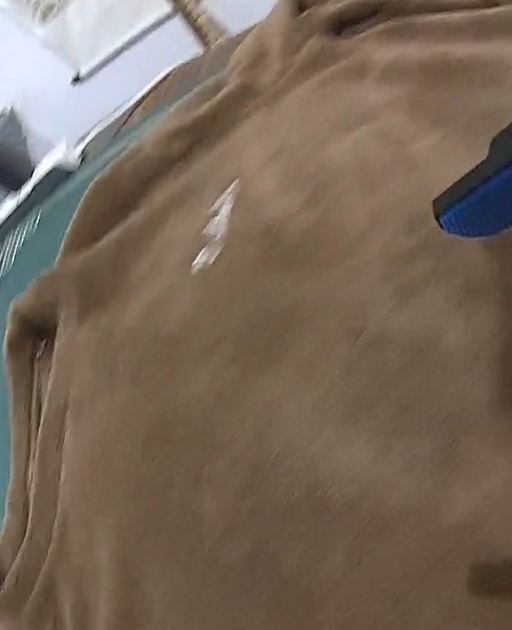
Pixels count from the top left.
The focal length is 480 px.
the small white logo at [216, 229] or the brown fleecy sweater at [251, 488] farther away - the small white logo
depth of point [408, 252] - 20.4 centimeters
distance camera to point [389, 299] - 19.6 centimeters
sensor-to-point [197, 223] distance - 29.6 centimeters
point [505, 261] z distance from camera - 17.8 centimeters
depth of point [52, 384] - 30.6 centimeters
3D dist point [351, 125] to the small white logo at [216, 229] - 10.1 centimeters
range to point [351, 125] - 26.9 centimeters
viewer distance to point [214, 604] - 16.6 centimeters
